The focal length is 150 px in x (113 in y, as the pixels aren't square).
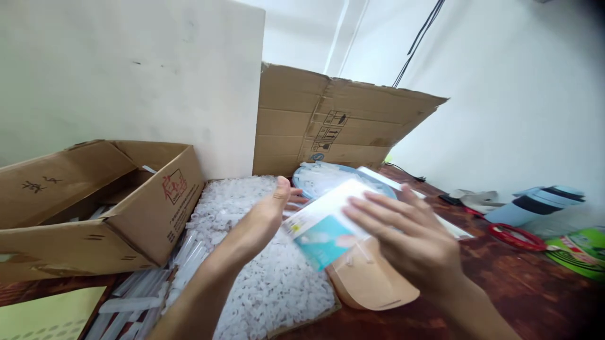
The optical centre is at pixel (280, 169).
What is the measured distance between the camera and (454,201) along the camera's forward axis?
66.1cm

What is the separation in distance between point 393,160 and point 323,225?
1.038 metres

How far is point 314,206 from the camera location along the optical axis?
0.709 ft

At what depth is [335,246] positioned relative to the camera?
17.6cm

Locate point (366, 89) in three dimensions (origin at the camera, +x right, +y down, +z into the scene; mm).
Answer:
(255, -315, 439)

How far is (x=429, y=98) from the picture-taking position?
0.482m

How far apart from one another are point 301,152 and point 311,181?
190mm

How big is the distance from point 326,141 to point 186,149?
1.583ft

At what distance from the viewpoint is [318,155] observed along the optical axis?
629mm

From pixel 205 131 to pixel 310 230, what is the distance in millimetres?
426

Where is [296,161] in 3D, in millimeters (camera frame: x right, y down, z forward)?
(66, -42, 629)

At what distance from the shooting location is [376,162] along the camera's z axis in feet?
2.369

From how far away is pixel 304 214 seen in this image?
212mm

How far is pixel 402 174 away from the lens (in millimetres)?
856

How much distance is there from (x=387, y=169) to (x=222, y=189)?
0.959 meters

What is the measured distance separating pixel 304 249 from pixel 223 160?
0.430 m

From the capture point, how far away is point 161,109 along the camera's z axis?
14.36 inches

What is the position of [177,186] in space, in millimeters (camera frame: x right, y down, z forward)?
(-227, 50, 321)
